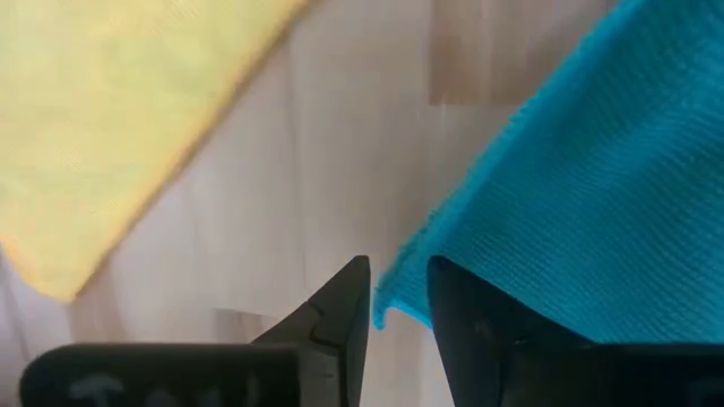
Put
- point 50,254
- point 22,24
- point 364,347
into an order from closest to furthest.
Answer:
1. point 364,347
2. point 22,24
3. point 50,254

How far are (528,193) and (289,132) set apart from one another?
7.7 cm

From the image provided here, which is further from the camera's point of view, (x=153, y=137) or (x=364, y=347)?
(x=153, y=137)

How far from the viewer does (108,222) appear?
0.15 meters

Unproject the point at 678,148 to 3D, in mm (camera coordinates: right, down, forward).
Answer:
(75, -14, 86)

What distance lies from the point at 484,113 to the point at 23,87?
0.18 meters

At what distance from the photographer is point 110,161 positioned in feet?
0.47

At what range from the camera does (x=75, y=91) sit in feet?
0.46

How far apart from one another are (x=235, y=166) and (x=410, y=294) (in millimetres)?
76

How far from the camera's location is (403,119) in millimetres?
112

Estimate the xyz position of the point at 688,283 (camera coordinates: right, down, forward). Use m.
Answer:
(0.081, 0.019, 0.091)

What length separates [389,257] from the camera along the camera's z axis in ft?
0.41

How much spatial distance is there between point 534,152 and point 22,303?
24.8cm

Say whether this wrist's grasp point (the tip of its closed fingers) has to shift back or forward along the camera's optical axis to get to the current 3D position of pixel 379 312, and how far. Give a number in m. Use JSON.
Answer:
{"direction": "forward", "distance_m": 0.018}

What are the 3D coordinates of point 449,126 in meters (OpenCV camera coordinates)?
(0.026, -0.024, 0.109)

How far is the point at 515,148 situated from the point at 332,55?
61 mm

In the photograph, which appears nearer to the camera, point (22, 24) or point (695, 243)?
point (695, 243)

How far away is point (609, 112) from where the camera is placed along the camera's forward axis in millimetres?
90

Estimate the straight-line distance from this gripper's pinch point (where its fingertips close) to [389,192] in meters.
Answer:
0.03

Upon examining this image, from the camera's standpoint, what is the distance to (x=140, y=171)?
0.14 metres

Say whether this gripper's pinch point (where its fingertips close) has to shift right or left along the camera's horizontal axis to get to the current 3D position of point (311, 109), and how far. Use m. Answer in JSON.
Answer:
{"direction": "left", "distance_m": 0.027}

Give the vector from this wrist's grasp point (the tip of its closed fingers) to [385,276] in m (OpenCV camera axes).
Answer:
(-0.003, 0.006, 0.017)

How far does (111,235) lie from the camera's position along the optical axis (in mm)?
155

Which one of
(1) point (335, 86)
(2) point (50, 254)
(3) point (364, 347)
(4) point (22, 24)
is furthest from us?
(2) point (50, 254)

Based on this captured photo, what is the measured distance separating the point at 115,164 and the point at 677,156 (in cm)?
18.1

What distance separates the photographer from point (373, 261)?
12.7 cm

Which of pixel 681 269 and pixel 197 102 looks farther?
pixel 197 102
